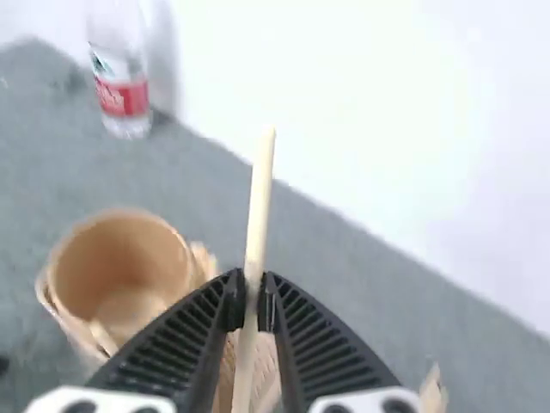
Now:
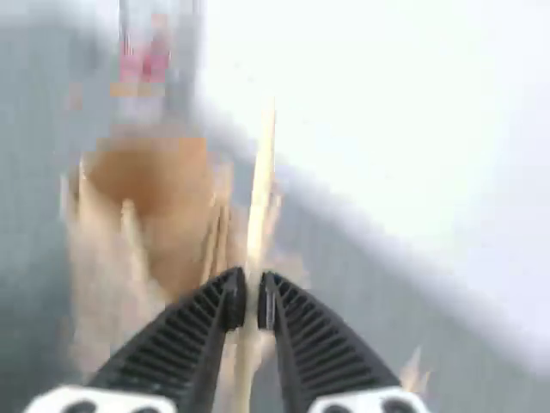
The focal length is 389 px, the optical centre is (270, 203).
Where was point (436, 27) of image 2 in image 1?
[430, 38]
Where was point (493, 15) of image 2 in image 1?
[490, 24]
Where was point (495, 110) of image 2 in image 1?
[498, 120]
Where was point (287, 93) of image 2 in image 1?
[282, 107]
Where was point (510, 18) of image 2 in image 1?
[509, 26]
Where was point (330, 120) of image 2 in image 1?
[328, 132]
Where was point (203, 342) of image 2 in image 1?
on the gripper
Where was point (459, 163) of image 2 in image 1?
[463, 173]
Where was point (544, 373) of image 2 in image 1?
out of view
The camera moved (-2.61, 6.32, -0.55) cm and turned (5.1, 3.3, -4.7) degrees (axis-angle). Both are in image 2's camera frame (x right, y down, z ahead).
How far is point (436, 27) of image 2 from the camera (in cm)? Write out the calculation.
Same point in image 1: (430, 38)
Lens distortion: small
Corrected for the turn = (430, 38) rotated by (-5.1, -3.3, 4.7) degrees = (411, 92)
Shift in y = 92 - 27 = 65 px
Pixels from centre = 92 - 203 = -111 px
Depth = (focal length × move down - pixels from centre × move ahead) / shift = (389 × 6.32 - (-111) × (-0.55)) / 65 = (2458.48 - 61.05) / 65 = 2397.43 / 65 = 36.9 cm
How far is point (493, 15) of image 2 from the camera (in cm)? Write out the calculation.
Same point in image 1: (490, 24)
Lens distortion: small
Corrected for the turn = (490, 24) rotated by (-5.1, -3.3, 4.7) degrees = (466, 85)
Shift in y = 85 - 15 = 70 px
Pixels from centre = 85 - 203 = -118 px
Depth = (focal length × move down - pixels from centre × move ahead) / shift = (389 × 6.32 - (-118) × (-0.55)) / 70 = (2458.48 - 64.9) / 70 = 2393.58 / 70 = 34.2 cm
